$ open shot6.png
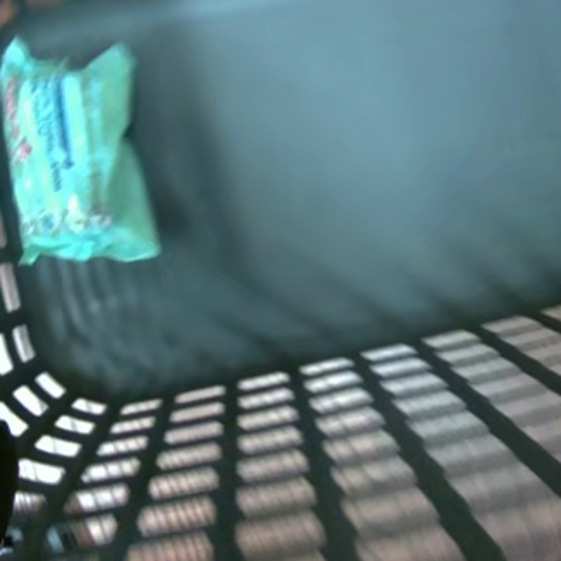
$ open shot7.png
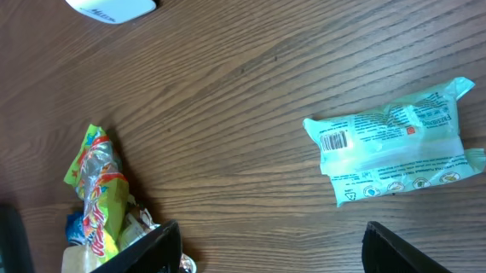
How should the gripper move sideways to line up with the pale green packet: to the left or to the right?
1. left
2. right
2. right

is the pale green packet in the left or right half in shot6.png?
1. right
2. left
2. left

